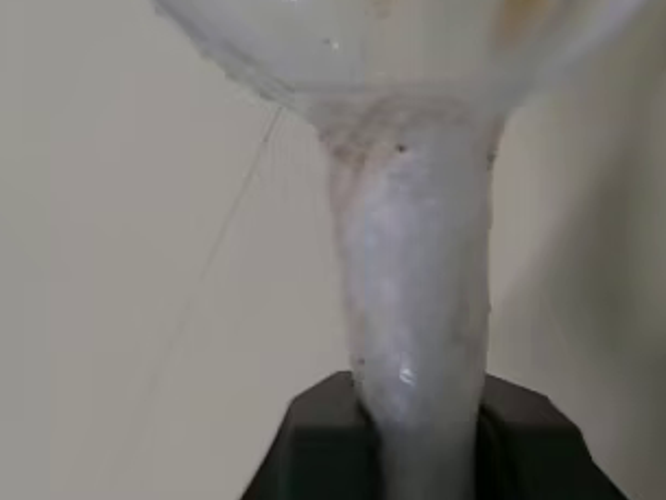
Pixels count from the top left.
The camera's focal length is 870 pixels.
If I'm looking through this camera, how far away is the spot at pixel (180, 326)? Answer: Approximately 24.2 cm.
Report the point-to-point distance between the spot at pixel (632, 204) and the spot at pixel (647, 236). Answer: Approximately 0.5 cm.
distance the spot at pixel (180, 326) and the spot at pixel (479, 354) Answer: Approximately 17.4 cm.
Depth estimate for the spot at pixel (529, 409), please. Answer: Approximately 7.8 cm.
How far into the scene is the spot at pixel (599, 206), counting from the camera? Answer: Approximately 11.5 cm.
